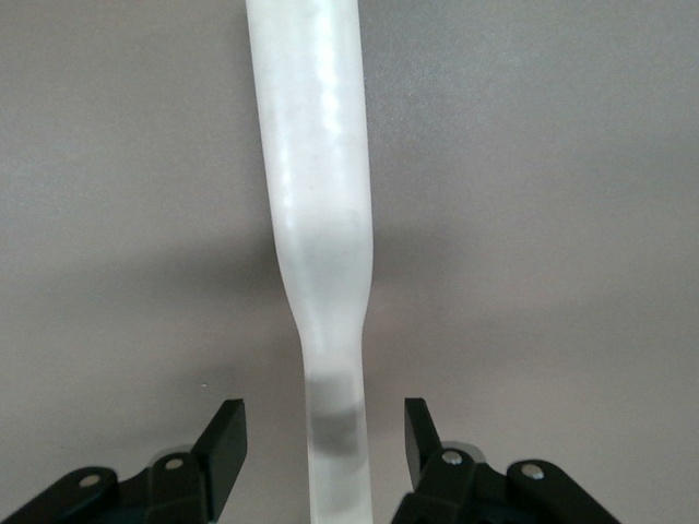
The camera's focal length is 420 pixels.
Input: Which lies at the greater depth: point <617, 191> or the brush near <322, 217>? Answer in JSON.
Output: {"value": "point <617, 191>"}
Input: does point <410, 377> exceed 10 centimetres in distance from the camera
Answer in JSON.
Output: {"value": true}
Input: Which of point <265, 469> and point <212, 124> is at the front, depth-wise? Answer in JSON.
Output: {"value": "point <212, 124>"}
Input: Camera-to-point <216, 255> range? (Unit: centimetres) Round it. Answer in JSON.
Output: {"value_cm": 21}
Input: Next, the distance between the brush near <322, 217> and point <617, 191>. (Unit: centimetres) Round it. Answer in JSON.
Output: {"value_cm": 15}
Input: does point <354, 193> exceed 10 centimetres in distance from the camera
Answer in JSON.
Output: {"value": true}
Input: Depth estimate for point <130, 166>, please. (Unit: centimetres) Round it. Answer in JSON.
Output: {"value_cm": 20}
